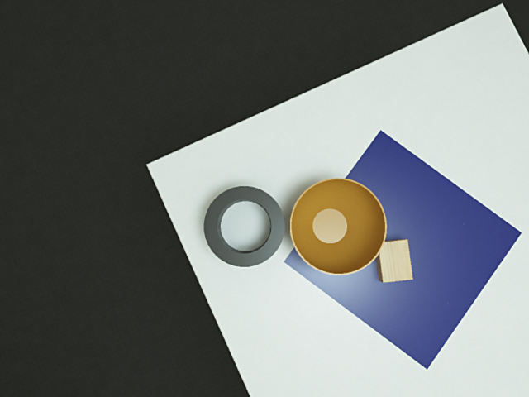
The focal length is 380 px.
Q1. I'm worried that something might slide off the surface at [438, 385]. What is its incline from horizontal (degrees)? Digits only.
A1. 0

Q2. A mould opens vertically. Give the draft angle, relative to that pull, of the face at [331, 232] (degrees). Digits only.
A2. 90

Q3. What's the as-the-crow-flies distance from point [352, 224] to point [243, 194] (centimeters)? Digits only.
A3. 17

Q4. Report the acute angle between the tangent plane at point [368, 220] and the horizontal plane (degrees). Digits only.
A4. 55

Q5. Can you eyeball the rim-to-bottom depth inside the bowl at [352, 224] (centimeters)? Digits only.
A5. 6

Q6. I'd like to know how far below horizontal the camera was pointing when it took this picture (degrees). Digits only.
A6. 86

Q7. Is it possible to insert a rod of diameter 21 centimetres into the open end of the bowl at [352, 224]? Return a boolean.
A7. false

